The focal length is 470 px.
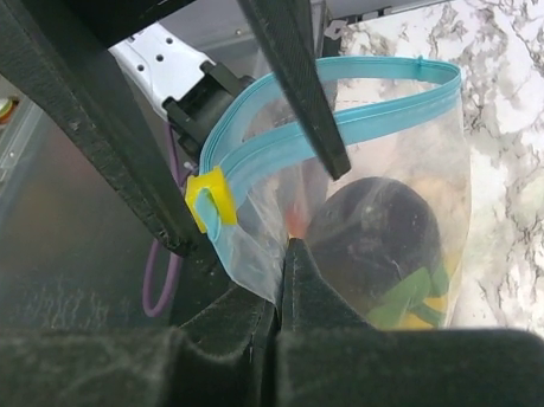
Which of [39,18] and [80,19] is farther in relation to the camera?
[80,19]

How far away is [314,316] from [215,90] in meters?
0.35

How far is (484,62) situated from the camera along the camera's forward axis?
475mm

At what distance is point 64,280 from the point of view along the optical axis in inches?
22.88

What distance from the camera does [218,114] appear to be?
15.88 inches

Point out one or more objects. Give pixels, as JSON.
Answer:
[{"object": "yellow slider", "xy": [210, 199]}, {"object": "light-blue zipper", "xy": [373, 122]}]

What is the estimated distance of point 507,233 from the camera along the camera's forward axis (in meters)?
0.38

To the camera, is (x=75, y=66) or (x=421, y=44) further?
(x=421, y=44)

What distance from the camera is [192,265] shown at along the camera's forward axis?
0.50 meters

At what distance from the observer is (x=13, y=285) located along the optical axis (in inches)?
24.36

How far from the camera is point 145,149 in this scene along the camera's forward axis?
0.12m

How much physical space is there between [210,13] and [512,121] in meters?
0.47

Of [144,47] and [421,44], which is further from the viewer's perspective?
[421,44]

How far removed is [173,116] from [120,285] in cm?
23.1

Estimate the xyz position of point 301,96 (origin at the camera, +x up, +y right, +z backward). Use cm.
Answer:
(2.3, 0.6, -9.8)

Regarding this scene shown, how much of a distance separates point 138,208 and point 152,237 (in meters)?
0.46

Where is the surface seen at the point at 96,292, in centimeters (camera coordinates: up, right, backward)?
(-10.1, -19.8, -54.6)

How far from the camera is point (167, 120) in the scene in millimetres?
414
